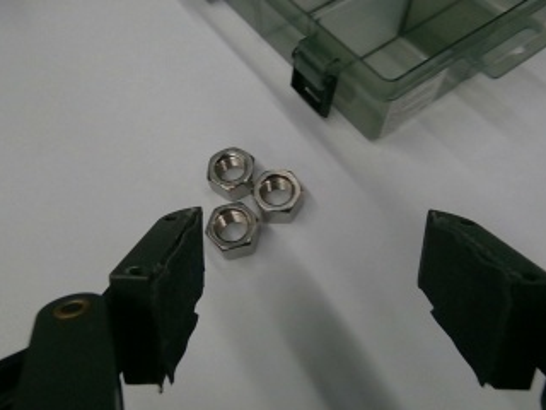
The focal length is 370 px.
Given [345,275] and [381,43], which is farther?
[381,43]

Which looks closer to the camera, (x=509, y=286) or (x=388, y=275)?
(x=509, y=286)

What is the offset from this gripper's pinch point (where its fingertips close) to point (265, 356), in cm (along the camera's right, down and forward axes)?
(-1.3, 5.2, 3.2)

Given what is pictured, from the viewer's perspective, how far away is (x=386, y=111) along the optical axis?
6.29 inches

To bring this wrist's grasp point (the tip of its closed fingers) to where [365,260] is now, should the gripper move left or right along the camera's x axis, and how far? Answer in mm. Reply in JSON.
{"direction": "right", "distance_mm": 30}

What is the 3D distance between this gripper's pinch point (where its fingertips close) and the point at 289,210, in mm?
49

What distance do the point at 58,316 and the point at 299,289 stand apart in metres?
0.104

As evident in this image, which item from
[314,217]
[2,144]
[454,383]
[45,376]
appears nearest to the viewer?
[45,376]

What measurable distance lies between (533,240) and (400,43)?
125 millimetres

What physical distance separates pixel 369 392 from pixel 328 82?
129 millimetres

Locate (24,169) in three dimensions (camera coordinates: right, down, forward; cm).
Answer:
(-12.8, -1.8, 19.1)

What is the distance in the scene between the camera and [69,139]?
198 mm

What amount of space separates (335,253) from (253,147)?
0.067 m

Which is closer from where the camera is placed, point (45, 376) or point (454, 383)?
point (45, 376)

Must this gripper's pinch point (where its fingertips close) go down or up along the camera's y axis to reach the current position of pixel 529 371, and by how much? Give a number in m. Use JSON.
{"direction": "down", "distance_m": 0.025}

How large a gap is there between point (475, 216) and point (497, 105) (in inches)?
2.64

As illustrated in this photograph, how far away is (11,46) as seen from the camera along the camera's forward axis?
0.771 feet

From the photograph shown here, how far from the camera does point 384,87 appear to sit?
14.8 cm

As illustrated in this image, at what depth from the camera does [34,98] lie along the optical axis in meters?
0.213

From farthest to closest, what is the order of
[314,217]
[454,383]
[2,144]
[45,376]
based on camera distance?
[2,144], [314,217], [454,383], [45,376]

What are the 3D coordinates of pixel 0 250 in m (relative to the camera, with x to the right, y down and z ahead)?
(-0.127, 0.021, 0.172)

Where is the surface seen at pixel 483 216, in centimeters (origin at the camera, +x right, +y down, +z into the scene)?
(9.3, 0.5, 16.2)

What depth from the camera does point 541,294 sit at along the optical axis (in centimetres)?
6.5

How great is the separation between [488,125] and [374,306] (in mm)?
110

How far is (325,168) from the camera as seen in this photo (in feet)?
0.584

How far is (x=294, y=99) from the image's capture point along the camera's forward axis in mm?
197

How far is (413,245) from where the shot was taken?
158mm
